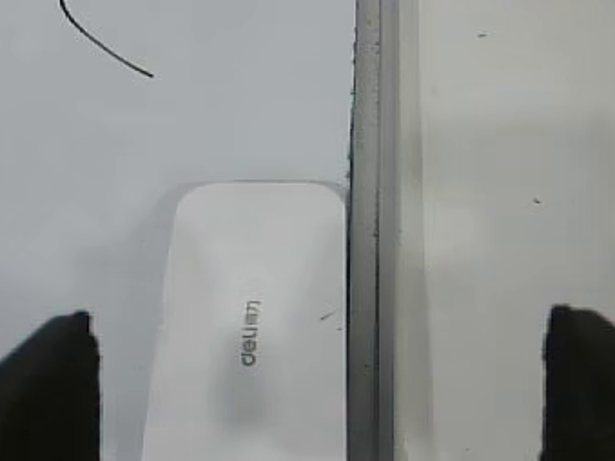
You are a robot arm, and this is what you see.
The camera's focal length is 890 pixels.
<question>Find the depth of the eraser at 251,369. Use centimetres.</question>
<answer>27.6</answer>
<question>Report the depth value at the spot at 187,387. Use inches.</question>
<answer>10.8</answer>
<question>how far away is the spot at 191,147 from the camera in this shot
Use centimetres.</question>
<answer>36.1</answer>
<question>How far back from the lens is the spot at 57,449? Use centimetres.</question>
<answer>10.5</answer>
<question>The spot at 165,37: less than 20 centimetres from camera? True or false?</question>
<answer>False</answer>
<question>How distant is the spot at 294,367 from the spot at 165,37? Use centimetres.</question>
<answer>18.5</answer>
